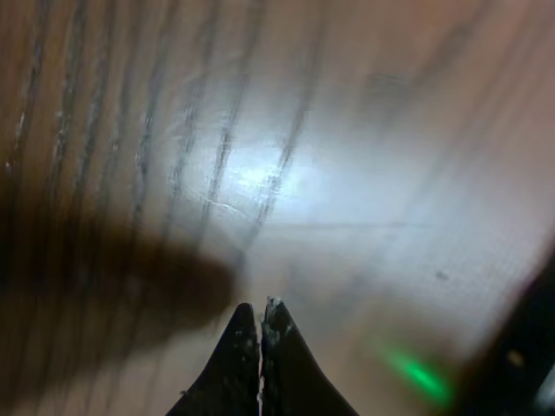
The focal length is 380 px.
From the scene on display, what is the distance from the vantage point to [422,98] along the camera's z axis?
0.396ft

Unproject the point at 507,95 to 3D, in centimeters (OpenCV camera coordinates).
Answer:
(8.7, -4.3, 14.7)

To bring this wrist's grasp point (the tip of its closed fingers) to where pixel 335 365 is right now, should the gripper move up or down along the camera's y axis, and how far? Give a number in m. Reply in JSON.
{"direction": "down", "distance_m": 0.028}

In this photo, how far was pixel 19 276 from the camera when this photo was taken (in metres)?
0.072

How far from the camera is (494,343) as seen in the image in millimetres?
238

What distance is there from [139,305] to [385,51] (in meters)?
0.094

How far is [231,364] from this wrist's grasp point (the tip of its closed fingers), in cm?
2.6

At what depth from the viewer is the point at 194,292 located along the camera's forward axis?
9.8cm

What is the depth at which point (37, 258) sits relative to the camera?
0.073 meters

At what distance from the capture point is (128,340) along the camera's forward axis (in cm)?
9.2

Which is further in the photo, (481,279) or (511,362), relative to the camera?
(511,362)

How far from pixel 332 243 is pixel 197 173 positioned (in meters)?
0.054

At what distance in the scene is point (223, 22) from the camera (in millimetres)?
77

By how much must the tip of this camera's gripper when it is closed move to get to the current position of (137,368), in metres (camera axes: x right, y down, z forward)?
(-0.031, 0.008, 0.002)

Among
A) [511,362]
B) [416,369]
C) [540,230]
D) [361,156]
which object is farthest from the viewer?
[511,362]

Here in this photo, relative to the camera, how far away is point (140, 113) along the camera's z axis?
74 millimetres

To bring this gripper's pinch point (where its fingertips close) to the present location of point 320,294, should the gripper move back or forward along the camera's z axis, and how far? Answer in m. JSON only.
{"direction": "forward", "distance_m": 0.034}

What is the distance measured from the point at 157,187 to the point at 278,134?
0.033m

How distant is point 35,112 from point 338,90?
0.233ft

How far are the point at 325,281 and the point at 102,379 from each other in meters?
0.072

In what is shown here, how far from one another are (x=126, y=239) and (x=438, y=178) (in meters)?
0.112

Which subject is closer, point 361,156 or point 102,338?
point 102,338

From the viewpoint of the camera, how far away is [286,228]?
0.356 feet

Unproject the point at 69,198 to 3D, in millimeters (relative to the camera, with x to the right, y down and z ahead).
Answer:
(-41, -2, 72)

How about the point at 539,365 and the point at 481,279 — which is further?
the point at 539,365

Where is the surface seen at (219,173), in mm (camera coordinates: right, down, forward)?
(-14, -8, 89)

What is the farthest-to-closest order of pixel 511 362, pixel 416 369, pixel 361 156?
pixel 511 362, pixel 416 369, pixel 361 156
